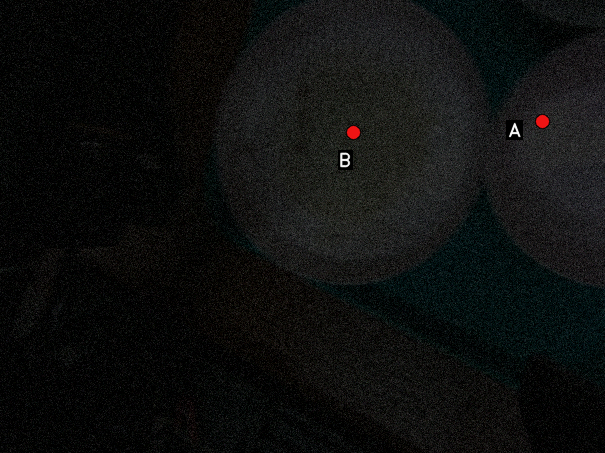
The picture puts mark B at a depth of 26 cm.
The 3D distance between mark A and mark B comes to 11 cm.
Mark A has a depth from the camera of 22 cm.
